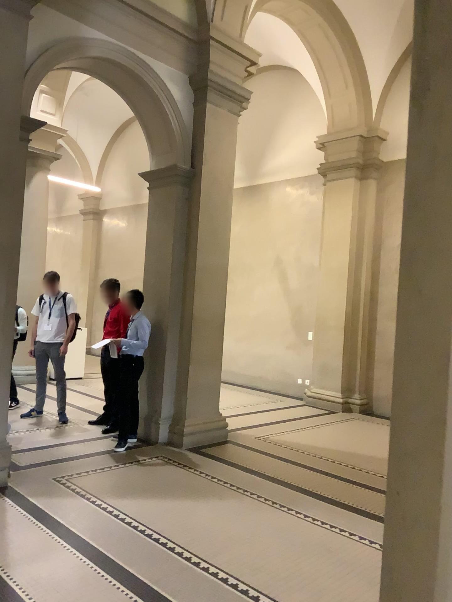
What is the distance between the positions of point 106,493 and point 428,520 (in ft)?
11.2

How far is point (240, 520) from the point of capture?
376 centimetres

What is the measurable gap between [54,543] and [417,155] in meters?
3.17

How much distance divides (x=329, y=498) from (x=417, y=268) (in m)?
3.55

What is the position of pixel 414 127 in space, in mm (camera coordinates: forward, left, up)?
(1239, -465, 412)

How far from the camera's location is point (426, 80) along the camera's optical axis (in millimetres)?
1227

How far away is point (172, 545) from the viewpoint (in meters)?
3.27

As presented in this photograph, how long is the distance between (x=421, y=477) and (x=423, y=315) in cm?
37

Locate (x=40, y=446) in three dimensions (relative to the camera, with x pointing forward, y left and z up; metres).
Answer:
(4.99, 1.83, -1.51)

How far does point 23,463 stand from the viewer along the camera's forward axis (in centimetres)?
457

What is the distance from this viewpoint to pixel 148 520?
363 centimetres

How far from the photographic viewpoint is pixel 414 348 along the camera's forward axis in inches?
47.1

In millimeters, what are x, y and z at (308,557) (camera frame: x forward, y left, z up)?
(3236, -535, -1690)

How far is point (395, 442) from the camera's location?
1234mm

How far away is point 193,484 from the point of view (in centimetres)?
442

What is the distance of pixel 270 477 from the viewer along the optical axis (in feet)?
15.5
